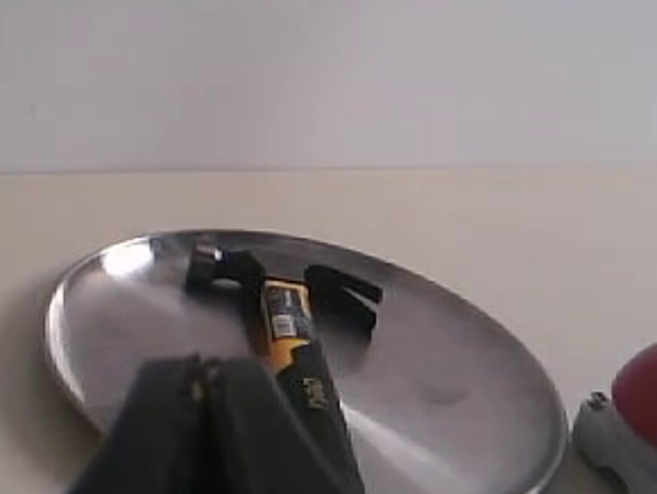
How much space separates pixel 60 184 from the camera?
72.0 centimetres

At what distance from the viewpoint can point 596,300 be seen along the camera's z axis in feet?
2.399

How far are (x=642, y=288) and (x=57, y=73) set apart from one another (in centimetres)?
40.5

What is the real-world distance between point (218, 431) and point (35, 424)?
0.411 m

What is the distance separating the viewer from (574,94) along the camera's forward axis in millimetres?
933

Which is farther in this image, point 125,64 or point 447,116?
point 447,116

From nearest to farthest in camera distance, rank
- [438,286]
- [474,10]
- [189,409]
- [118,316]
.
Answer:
[189,409]
[118,316]
[438,286]
[474,10]

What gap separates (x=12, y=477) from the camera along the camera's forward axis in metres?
0.454

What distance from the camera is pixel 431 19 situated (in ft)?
2.702

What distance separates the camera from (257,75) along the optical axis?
2.550ft

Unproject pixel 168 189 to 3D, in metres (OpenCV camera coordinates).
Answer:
(-0.108, -0.039, 0.750)

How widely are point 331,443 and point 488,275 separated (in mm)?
269

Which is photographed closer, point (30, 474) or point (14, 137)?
point (30, 474)

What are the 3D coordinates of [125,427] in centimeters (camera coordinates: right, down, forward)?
(-1.8, 1.6, 9.9)

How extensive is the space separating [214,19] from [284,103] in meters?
0.092

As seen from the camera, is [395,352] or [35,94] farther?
[35,94]

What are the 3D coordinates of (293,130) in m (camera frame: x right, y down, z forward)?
(-0.025, -0.086, 0.818)

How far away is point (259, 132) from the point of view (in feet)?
2.637

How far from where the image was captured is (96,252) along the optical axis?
0.646 metres

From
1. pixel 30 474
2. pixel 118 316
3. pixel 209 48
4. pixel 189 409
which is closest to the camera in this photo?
pixel 189 409

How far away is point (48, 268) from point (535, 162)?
478 mm

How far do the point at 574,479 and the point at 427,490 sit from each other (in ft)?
0.260

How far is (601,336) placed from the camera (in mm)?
686
